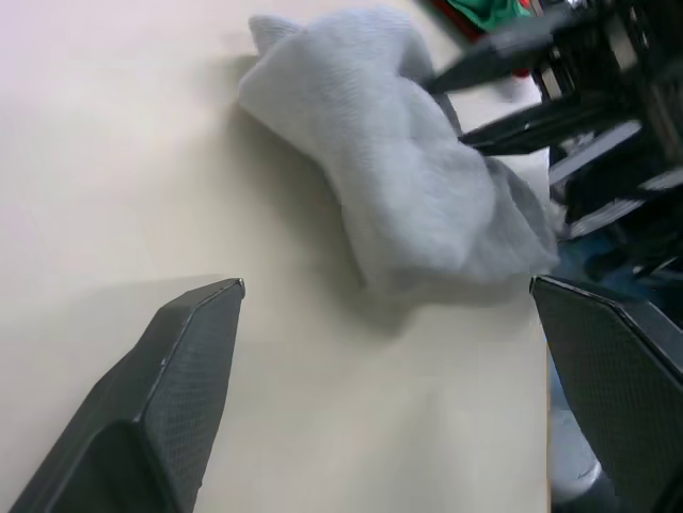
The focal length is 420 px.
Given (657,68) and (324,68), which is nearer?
(324,68)

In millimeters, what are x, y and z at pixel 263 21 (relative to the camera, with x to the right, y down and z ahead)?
(-24, -72, 129)

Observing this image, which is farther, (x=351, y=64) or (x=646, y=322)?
(x=351, y=64)

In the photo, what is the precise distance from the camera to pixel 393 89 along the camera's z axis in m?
0.123

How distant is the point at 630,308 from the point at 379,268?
6.1 centimetres

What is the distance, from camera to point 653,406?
60mm

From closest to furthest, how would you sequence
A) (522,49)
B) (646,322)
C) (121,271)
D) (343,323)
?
1. (646,322)
2. (121,271)
3. (343,323)
4. (522,49)

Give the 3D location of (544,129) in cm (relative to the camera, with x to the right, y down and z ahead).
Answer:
(7.8, -4.8, 16.1)

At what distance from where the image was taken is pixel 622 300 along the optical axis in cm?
7.3

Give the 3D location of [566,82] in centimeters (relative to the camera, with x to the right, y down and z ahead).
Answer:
(9.3, -7.2, 17.2)

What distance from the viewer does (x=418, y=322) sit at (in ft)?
0.473

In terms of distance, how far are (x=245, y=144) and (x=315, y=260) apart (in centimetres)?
4.3

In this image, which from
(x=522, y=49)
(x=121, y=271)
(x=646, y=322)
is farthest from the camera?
(x=522, y=49)

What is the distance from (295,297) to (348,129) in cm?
4.9

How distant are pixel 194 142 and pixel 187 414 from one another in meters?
0.084

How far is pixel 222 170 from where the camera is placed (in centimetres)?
12.5

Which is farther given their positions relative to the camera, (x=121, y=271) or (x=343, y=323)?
(x=343, y=323)

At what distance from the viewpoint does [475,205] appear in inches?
5.31

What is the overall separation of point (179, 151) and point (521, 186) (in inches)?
5.41

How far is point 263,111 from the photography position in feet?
0.405

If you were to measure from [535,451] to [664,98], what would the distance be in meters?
0.136

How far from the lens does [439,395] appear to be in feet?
0.443

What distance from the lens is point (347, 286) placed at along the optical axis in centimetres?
13.2
